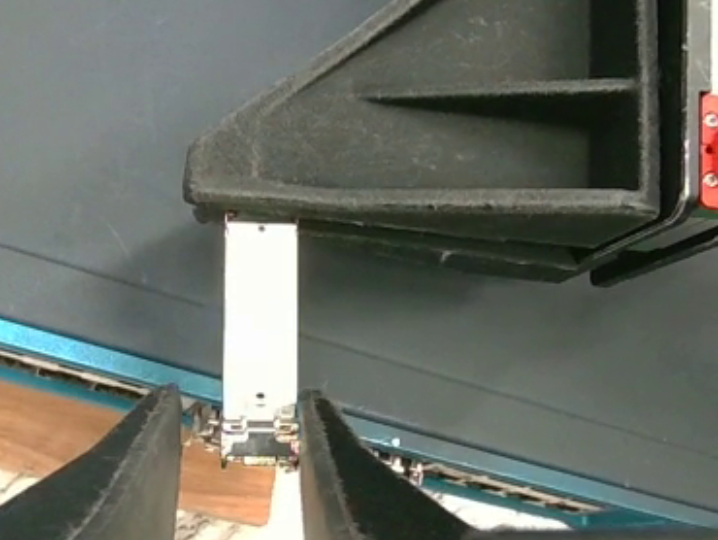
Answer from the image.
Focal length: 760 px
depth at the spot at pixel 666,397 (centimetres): 22.6
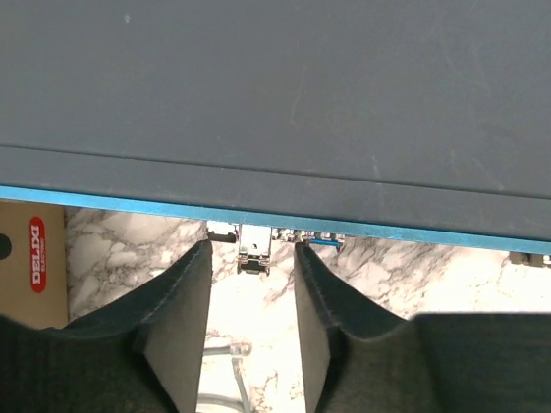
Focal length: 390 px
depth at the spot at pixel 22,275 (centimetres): 36.3
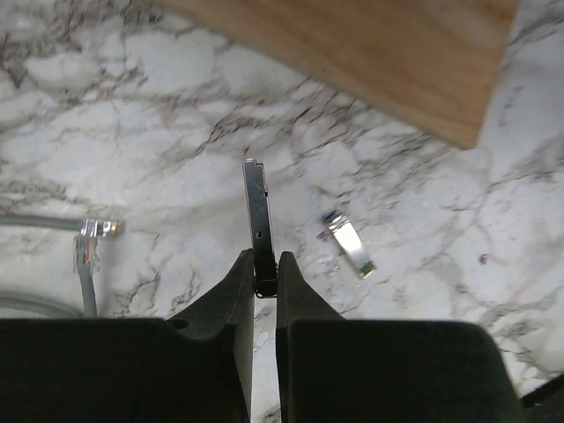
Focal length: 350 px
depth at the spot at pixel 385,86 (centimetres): 25.8
